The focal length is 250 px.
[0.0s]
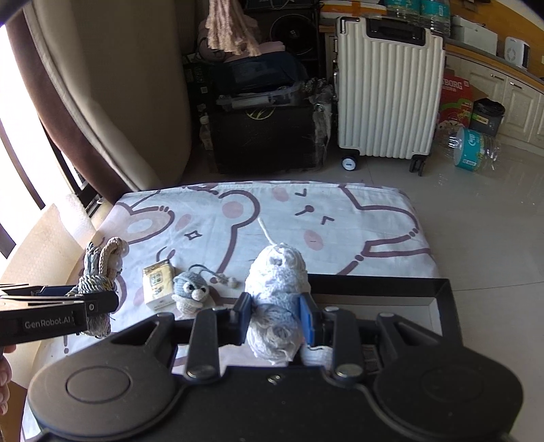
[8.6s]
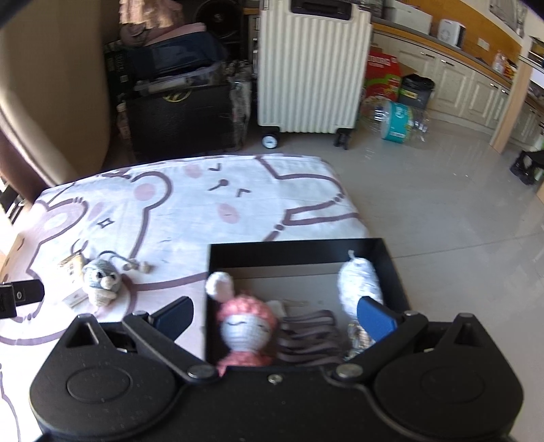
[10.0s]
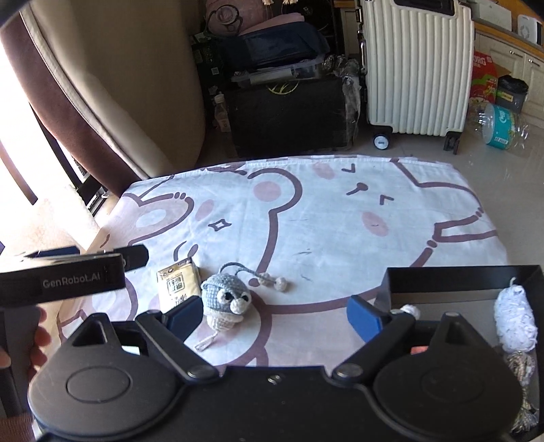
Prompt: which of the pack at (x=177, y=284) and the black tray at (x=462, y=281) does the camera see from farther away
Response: Looking at the pack at (x=177, y=284) and the black tray at (x=462, y=281), the one further back is the pack.

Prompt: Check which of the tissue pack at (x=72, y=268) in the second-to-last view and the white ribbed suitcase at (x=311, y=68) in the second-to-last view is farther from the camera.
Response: Of the tissue pack at (x=72, y=268) in the second-to-last view and the white ribbed suitcase at (x=311, y=68) in the second-to-last view, the more remote from the camera is the white ribbed suitcase.

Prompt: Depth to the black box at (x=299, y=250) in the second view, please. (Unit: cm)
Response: From the look of it, the black box at (x=299, y=250) in the second view is 28.1 centimetres from the camera.

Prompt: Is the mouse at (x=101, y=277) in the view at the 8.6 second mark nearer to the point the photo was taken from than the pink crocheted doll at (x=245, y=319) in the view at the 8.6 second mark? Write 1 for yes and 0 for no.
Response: 0

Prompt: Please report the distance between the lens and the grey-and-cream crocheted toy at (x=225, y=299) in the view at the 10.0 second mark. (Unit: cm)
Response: The distance between the lens and the grey-and-cream crocheted toy at (x=225, y=299) in the view at the 10.0 second mark is 23.2 centimetres.

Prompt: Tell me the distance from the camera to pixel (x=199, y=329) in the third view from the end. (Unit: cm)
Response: Pixel (x=199, y=329) in the third view from the end is at a depth of 7.8 centimetres.

